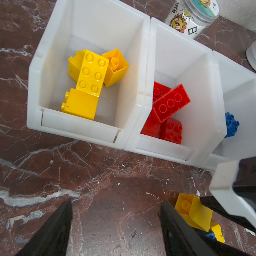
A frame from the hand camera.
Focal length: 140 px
Estimate the distance from the camera to point (249, 30).
Somewhere near 55.0 centimeters.
The containers located at (80, 131) is it farther from camera than point (204, 110)?
No
How far away does point (247, 208) sit from the point where this was shot?
The depth is 10.8 centimeters.
What is the depth value of point (167, 82)?
That's 30.4 centimeters.
